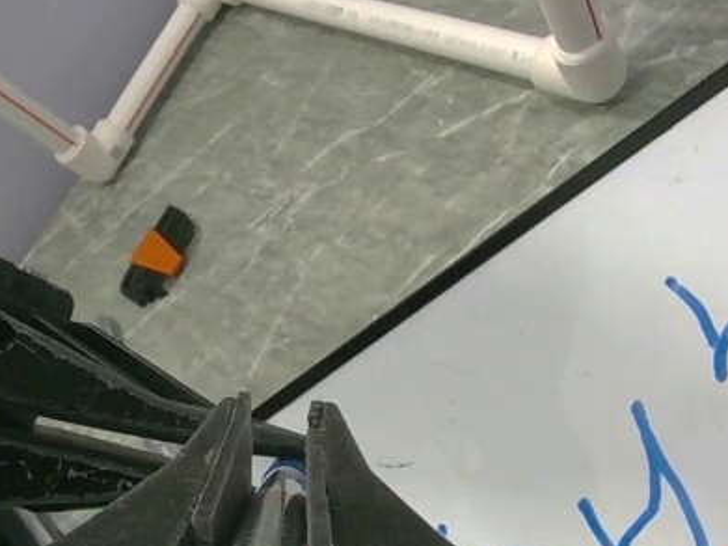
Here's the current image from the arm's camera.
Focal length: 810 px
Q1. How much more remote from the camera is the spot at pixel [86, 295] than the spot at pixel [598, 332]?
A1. 37.9 cm

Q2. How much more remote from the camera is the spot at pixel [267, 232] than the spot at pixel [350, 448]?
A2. 44.7 cm

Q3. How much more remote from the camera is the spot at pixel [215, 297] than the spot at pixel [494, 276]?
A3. 30.4 cm

